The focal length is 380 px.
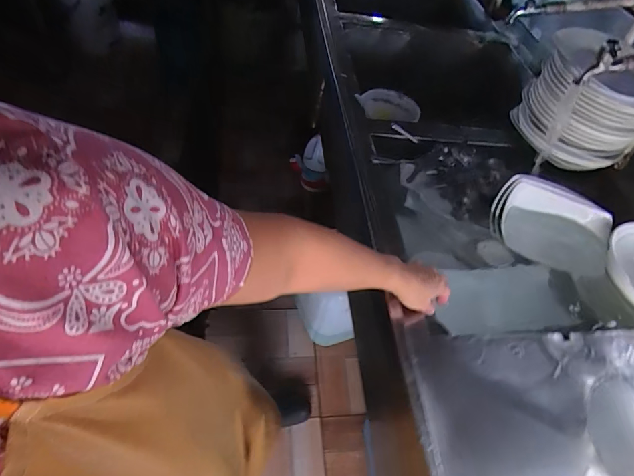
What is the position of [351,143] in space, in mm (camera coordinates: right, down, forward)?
(79, -218, 883)

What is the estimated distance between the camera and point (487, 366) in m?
0.571

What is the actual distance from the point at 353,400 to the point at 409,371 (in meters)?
0.833

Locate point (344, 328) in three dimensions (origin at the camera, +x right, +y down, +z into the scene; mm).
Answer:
(88, 292, 1236)

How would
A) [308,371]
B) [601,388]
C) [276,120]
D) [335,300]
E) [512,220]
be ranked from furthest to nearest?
[276,120] > [308,371] > [335,300] > [512,220] > [601,388]

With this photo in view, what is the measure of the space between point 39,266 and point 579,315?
793mm

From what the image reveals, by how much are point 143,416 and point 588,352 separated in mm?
671

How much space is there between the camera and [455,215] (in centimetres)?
77.9

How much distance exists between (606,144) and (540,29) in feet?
1.793

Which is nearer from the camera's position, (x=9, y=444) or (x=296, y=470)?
(x=9, y=444)

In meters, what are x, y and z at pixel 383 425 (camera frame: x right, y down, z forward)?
(0.211, 0.597, 1.221)

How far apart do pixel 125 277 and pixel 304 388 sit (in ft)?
4.008

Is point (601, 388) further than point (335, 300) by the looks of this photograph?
No

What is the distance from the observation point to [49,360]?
148mm

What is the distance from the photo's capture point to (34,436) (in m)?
0.145

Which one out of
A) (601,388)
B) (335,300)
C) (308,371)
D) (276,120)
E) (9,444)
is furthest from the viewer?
(276,120)

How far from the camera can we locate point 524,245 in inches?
30.84

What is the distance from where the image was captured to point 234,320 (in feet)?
4.647

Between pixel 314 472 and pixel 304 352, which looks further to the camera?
pixel 304 352

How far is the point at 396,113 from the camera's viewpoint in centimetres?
104.1

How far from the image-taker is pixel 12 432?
140 mm

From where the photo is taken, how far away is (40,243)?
14.2 centimetres

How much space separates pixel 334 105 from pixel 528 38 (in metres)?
0.822
